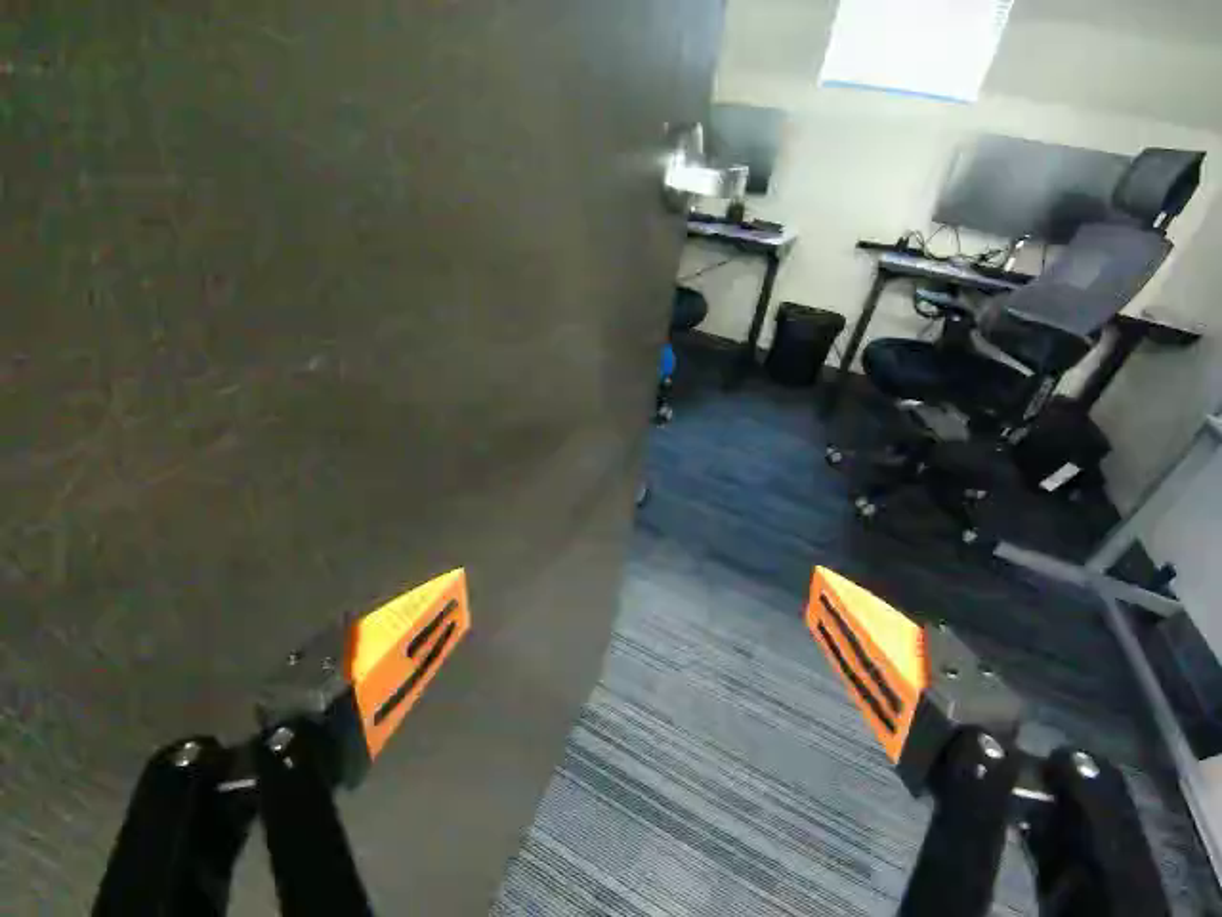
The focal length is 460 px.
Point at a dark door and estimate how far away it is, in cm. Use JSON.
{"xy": [325, 384], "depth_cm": 17.4}
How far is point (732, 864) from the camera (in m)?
0.805
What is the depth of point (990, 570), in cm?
154.1
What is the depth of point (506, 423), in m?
0.310
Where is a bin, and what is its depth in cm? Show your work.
Location: (804, 344)
Edges: (771, 339), (827, 353)
Size in pixels = sqrt((827 - 771)**2 + (353 - 339)**2) = 58 px
True size ~ 32.8 cm
Depth = focal length * true size / size in pixels = 460 * 32.8 / 58 = 260.1 cm
